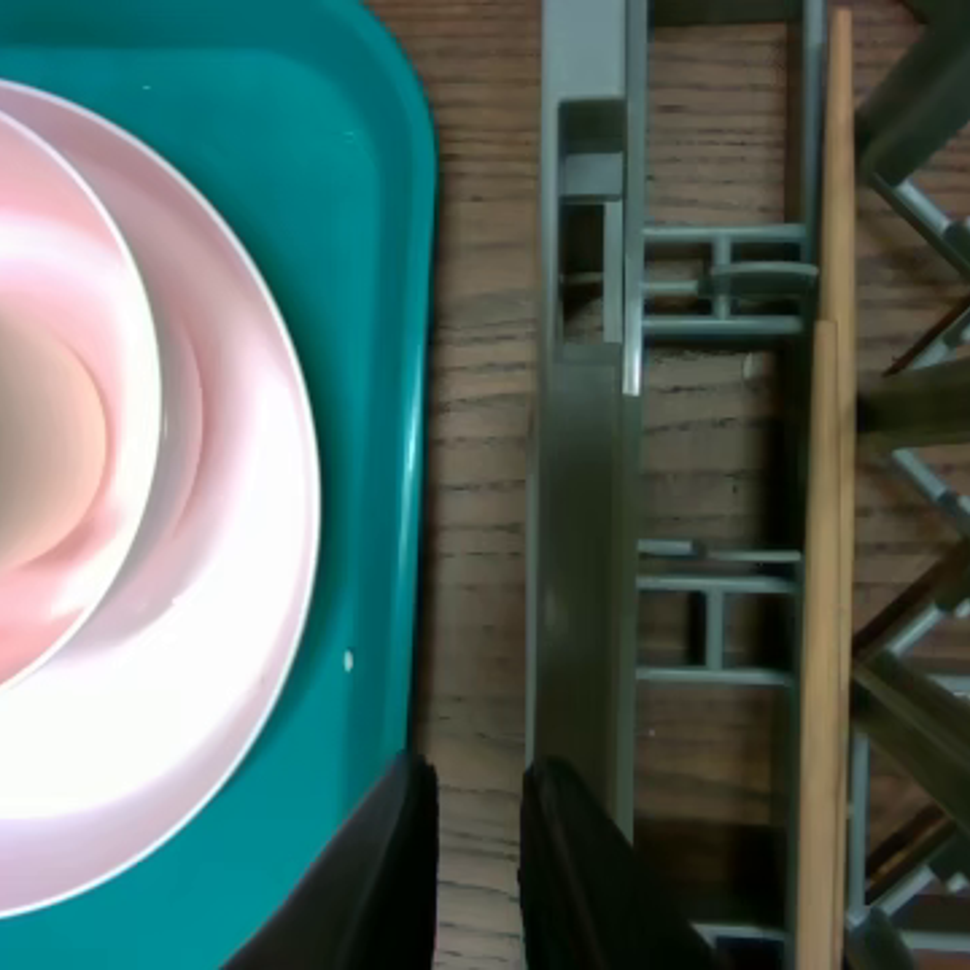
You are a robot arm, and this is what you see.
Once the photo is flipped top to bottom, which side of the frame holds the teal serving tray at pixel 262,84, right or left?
Left.
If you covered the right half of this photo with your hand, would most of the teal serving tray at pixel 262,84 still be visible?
Yes.
